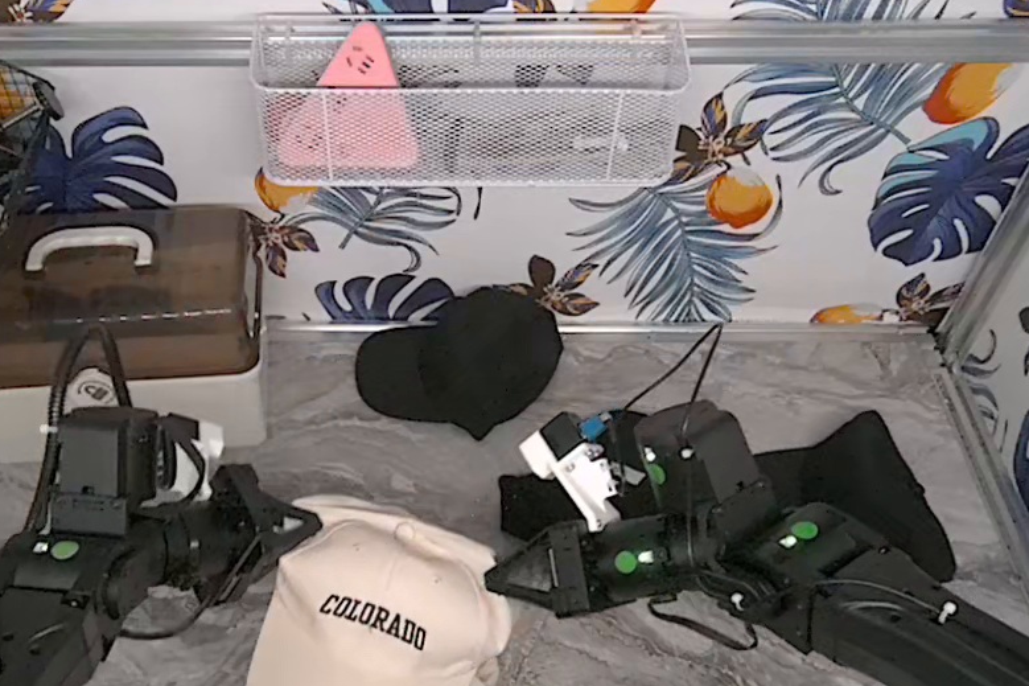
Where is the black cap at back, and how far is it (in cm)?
(499, 344), 119.0 cm
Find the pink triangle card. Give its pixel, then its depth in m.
(354, 119), 0.905 m
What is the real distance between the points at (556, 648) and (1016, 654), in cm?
50.8
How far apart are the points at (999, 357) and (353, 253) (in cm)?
79.2
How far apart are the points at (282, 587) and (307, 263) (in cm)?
53.1
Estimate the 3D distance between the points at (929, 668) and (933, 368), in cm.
82.1
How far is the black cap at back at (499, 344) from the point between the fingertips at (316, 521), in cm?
45.9
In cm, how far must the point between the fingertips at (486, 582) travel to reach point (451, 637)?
5.1
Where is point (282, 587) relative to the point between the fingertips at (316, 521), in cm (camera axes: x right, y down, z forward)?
-2.4, 5.0, -2.6
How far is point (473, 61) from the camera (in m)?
0.945
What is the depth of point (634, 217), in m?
1.143
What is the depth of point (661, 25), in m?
0.956
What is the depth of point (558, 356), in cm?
117.4
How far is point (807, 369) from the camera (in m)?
1.208
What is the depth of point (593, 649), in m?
0.967
